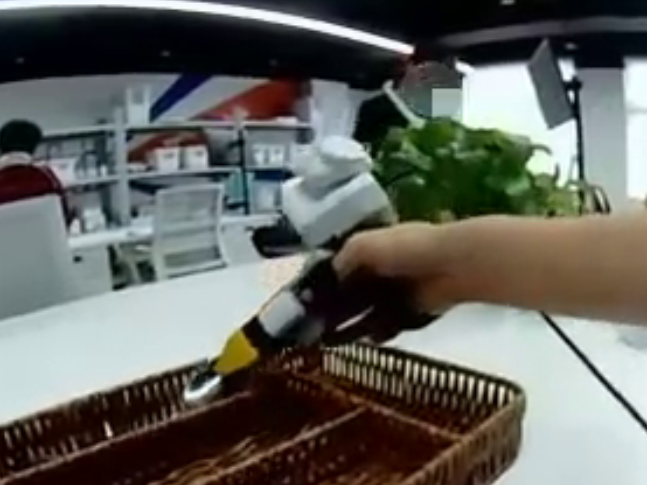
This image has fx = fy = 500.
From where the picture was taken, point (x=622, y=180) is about 3998 millimetres away.
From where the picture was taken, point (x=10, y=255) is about 957 millimetres away.
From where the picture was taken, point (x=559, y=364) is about 519 millimetres away.
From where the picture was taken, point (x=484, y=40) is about 4337 millimetres away.
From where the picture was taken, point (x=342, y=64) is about 5472 millimetres away.
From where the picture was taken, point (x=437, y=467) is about 246 millimetres away.
